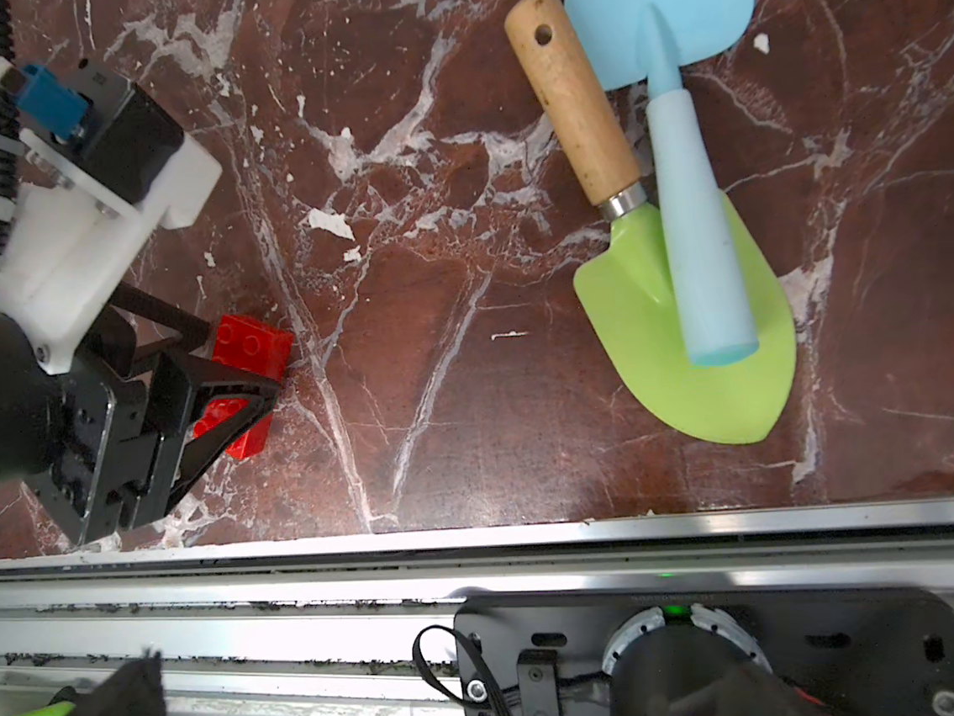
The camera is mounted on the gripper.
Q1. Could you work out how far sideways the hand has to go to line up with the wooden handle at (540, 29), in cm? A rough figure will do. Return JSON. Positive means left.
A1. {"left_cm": -4}

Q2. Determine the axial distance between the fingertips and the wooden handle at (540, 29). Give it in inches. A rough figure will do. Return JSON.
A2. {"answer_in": 7}

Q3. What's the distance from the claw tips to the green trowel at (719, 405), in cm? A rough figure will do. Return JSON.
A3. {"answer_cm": 19}

